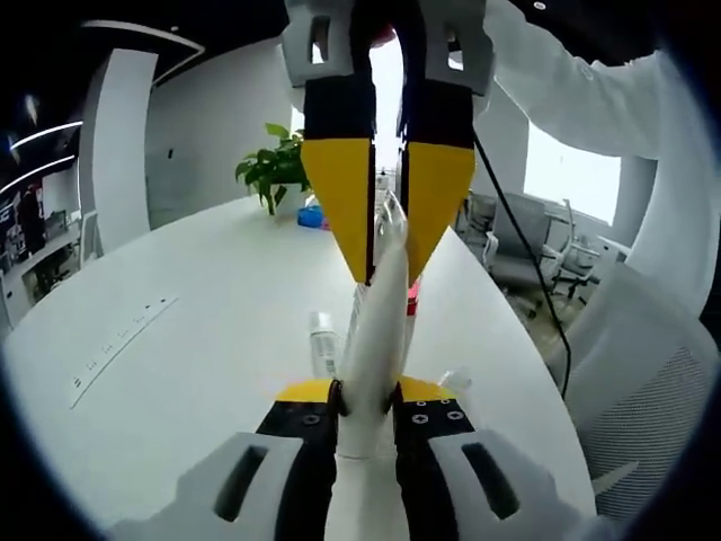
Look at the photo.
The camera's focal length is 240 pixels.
### How far apart, point to point, are pixel [515, 143] and pixel [381, 122] in inches? Reply in plain English.
55.7 inches or so.

### How far apart, point to point, are pixel [196, 177] and pixel [397, 384] in inches? Reply in plain English.
126.7 inches or so.

### How far apart, point to point, are pixel [224, 257] and pixel [470, 268] in inches? Reply in plain English.
22.2 inches or so.

### How far back from the lens is pixel [196, 177] in inches? Reply in plain English.
Estimated at 88.2 inches.

